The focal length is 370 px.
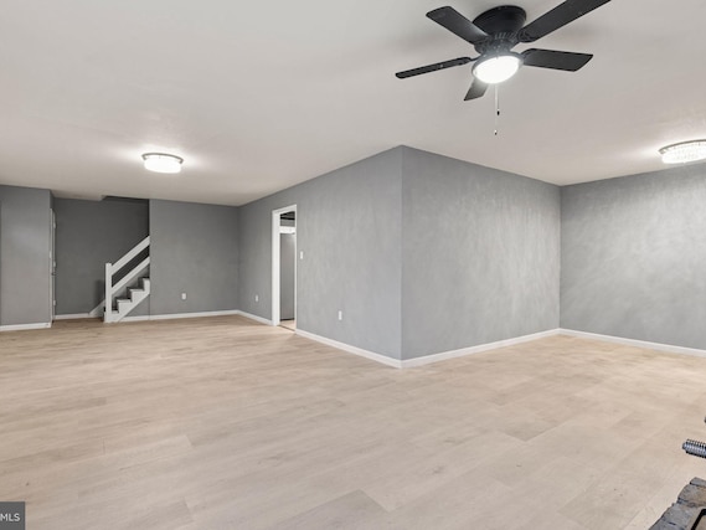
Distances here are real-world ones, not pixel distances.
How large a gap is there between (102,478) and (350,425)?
158cm

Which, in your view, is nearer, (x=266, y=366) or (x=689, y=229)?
(x=266, y=366)

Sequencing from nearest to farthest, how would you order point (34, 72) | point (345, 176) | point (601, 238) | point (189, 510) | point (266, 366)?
point (189, 510) → point (34, 72) → point (266, 366) → point (345, 176) → point (601, 238)

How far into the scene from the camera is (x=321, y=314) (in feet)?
18.3

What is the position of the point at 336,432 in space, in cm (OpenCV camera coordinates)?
(-12, 120, 264)

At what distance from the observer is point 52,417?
2.76 metres

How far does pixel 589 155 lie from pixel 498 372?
9.71ft

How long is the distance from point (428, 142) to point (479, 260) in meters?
1.87

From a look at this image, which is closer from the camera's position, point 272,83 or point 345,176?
point 272,83

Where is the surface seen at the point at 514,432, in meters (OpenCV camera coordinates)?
(1.15, 1.20, 2.71)

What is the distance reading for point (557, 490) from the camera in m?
2.04

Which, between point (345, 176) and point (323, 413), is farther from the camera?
point (345, 176)

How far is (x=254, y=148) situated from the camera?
14.2ft

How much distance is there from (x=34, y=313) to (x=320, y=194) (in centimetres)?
568

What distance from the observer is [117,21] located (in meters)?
2.00

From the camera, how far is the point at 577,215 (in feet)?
21.0

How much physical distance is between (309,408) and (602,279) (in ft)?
17.5

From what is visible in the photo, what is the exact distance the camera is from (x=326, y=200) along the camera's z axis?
5.53 metres

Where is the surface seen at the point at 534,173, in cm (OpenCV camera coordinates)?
(270, -138, 567)

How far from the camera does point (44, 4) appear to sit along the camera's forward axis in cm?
184

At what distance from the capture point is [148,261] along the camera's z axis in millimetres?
7712

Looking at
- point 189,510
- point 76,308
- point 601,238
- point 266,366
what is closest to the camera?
point 189,510

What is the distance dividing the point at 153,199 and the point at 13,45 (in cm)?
586
